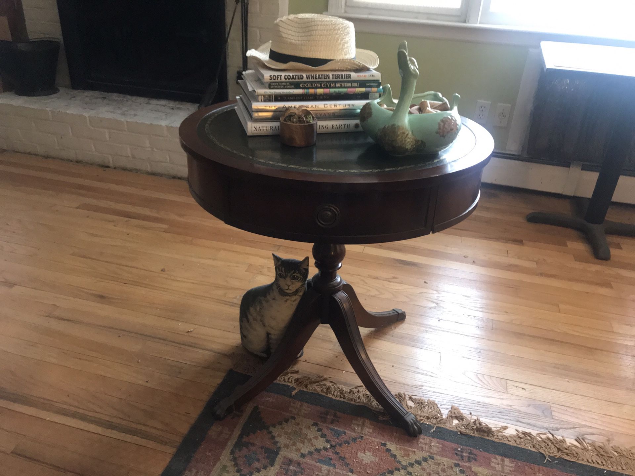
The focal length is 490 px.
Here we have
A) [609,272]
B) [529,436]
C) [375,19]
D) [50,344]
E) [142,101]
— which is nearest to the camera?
[529,436]

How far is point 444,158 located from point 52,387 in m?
1.14

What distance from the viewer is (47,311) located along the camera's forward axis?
156cm

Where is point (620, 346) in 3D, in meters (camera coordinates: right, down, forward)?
(0.92, 0.33, 1.50)

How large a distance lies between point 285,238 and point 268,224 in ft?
0.13

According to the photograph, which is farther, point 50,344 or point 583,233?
point 583,233

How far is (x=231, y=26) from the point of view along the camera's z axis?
240 cm

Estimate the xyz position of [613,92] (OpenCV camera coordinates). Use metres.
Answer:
(1.12, -0.55, 1.86)

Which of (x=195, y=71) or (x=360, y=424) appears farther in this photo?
(x=195, y=71)

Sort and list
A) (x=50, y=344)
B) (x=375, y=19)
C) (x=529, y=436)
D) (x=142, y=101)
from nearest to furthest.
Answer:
(x=529, y=436) < (x=50, y=344) < (x=375, y=19) < (x=142, y=101)

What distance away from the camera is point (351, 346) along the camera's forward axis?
1198 mm

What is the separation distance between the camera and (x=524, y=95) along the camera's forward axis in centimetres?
223

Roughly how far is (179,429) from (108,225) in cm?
116

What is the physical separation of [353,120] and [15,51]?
233 cm

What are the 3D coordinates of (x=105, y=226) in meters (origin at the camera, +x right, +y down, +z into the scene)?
(-0.89, -0.05, 2.06)

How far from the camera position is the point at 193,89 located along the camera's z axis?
2676 mm

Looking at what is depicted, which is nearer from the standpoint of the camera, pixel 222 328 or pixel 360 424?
pixel 360 424

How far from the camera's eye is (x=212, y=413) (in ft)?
3.96

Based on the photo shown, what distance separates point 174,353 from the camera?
1413 mm

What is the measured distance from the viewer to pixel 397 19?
7.30 ft

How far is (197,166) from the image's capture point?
961 mm

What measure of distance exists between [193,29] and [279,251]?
1.38 m

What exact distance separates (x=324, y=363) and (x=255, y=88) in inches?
30.7
